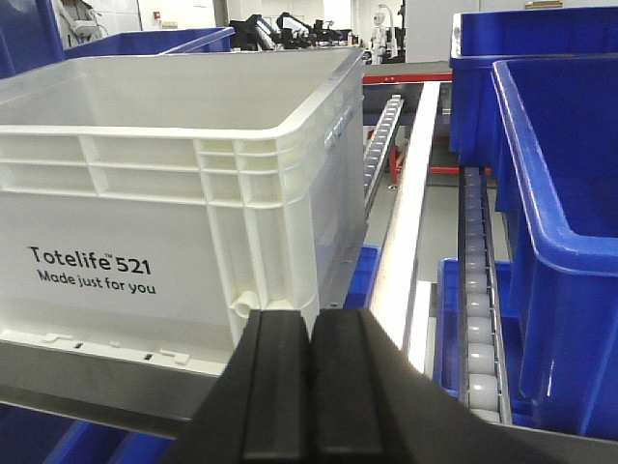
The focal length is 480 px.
Compute the depth of point (x=267, y=146) in camera coordinates.
[A] 44.8 cm
[B] 66.4 cm
[C] 30.3 cm
[C]
Let me know the depth of point (x=314, y=115).
[A] 96.4 cm
[B] 161.9 cm
[C] 34.1 cm
[D] 57.4 cm
[C]
depth check: point (x=266, y=357) vs point (x=129, y=366), which is farther
[A] point (x=129, y=366)
[B] point (x=266, y=357)
[A]
Is point (x=202, y=256) less than 60 cm out from the lens?
[A] Yes
[B] No
[A]
Which sits in front relative to the camera, point (x=466, y=130) or point (x=362, y=329)?
[A] point (x=466, y=130)
[B] point (x=362, y=329)
[B]
Please compute the straight-line distance between point (x=362, y=329) and point (x=202, y=256).
[A] 53.0 cm
[B] 14.8 cm
[C] 28.0 cm
[D] 7.8 cm
[C]
